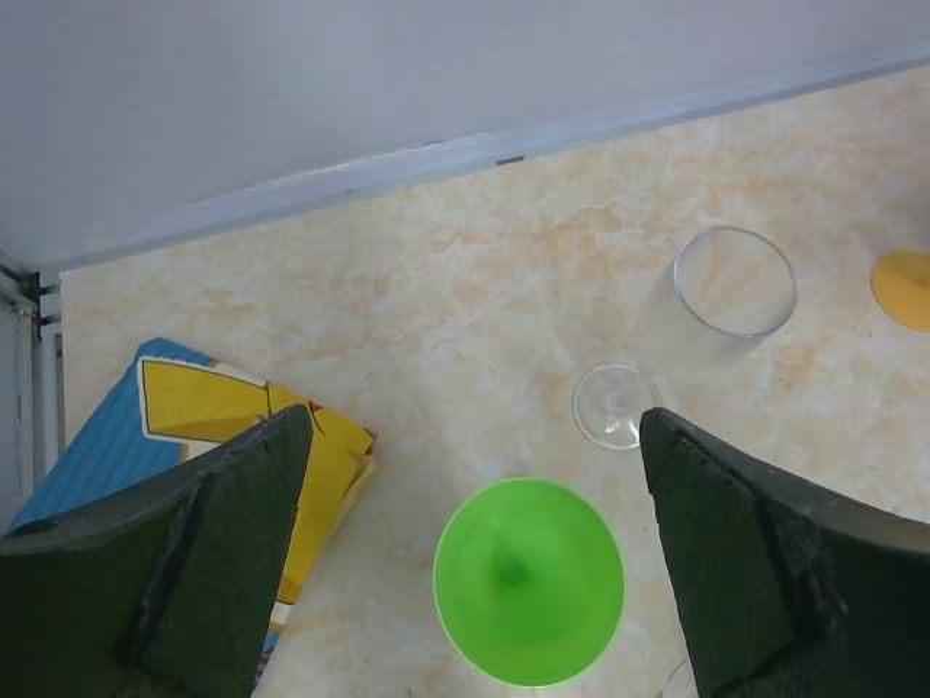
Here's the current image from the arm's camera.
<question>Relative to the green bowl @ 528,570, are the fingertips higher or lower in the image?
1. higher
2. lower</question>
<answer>1.</answer>
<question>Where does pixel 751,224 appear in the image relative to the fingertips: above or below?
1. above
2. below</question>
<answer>1.</answer>
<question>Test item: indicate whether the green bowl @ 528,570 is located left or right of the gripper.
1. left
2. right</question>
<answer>2.</answer>
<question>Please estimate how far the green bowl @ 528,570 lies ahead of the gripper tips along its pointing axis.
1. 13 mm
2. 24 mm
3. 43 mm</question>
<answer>1.</answer>
